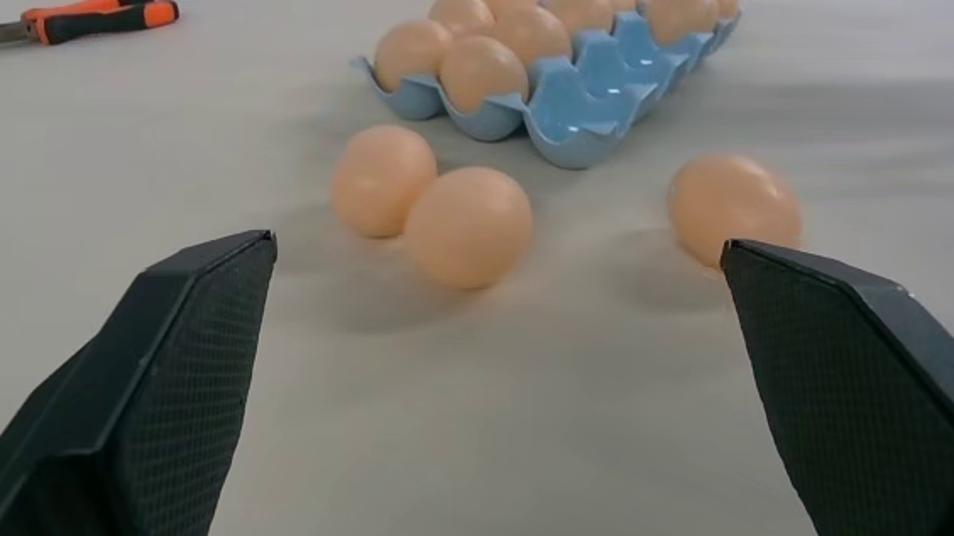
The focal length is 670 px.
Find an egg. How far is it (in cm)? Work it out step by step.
Pixel: (479, 70)
Endpoints: (440, 82), (520, 61)
Span in pixels = √((520 − 440)² + (82 − 61)²) = 83 px
Real span ≈ 3.8 cm
Distance from the camera = focal length × real span ÷ span in pixels = 670 × 3.8 ÷ 83 = 30.7 cm
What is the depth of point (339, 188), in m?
0.239
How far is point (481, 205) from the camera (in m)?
0.213
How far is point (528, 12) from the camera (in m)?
0.343
